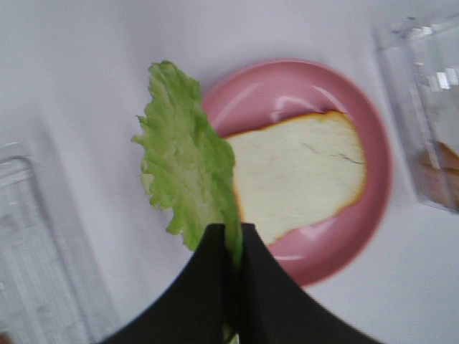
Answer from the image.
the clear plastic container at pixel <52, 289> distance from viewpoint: 293 mm
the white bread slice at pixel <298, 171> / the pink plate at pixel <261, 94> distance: 80 mm
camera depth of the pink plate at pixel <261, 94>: 334 mm
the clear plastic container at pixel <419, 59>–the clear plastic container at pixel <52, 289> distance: 416 mm
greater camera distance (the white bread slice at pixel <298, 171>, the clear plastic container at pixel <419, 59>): The clear plastic container
